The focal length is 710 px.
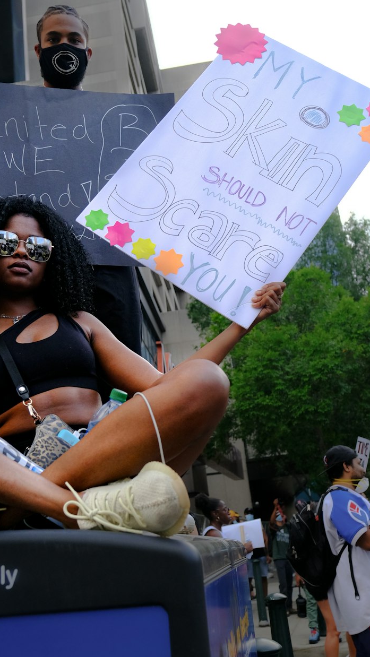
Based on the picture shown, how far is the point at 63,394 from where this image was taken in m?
2.07

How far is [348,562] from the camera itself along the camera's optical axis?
4.75 meters

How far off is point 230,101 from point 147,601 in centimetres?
194

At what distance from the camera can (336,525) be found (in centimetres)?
477

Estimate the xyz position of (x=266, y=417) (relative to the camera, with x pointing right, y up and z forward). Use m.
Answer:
(2.95, -3.21, 25.78)

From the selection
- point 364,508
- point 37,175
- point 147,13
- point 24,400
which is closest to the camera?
point 24,400

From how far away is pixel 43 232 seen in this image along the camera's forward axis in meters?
2.55

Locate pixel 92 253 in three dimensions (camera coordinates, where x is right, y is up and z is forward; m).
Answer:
(-0.38, 0.30, 2.90)

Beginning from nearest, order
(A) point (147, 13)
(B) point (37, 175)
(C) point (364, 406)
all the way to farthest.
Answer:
(B) point (37, 175), (C) point (364, 406), (A) point (147, 13)

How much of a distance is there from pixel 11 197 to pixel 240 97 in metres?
0.89

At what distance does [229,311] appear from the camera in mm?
2230

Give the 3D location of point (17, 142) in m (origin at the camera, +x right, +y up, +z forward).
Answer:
(-0.73, 0.80, 3.08)

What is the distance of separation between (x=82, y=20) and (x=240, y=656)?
276cm

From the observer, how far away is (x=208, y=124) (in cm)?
254

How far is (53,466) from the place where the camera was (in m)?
1.47

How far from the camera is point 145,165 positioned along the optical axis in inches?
96.5

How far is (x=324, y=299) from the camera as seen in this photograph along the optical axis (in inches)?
1104

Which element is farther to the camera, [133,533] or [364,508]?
[364,508]

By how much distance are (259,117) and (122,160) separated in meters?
0.83

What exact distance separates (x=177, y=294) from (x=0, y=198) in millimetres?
46643

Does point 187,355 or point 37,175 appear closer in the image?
point 37,175

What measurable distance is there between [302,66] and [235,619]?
1.87 meters

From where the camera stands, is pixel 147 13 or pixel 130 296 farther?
pixel 147 13
